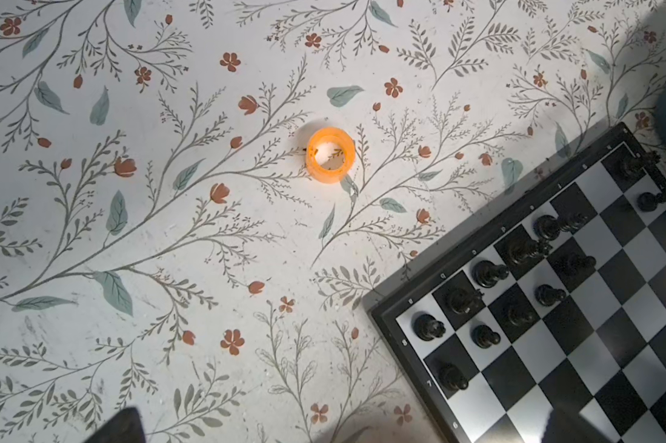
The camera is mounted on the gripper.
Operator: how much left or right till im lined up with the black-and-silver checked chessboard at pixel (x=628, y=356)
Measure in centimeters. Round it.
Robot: right by 22 centimeters
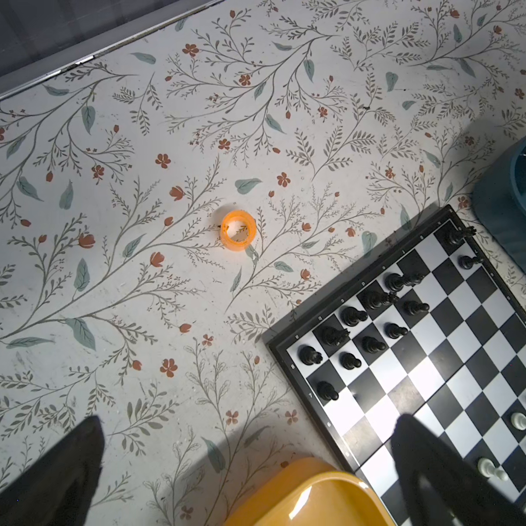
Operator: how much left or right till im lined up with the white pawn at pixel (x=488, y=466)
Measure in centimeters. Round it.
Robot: right by 25 centimeters
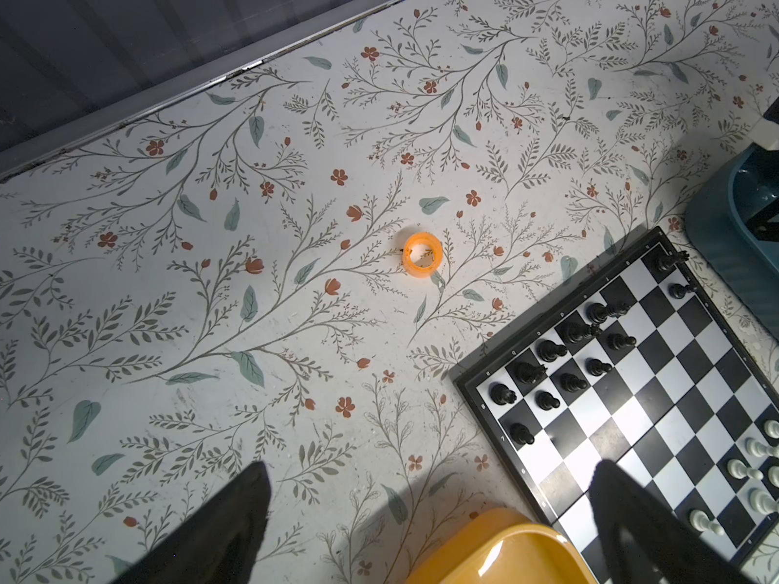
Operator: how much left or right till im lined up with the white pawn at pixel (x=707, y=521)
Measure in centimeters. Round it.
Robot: right by 26 centimeters
